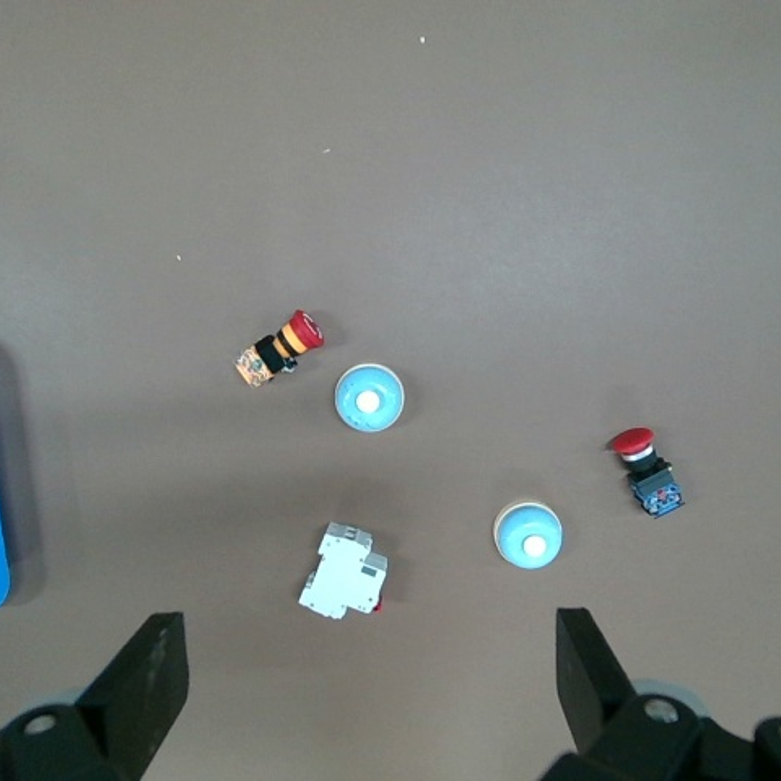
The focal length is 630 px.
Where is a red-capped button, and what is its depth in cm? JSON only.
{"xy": [633, 440], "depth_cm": 56.8}
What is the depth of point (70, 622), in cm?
62.3
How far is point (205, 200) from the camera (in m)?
0.568
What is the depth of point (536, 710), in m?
0.631
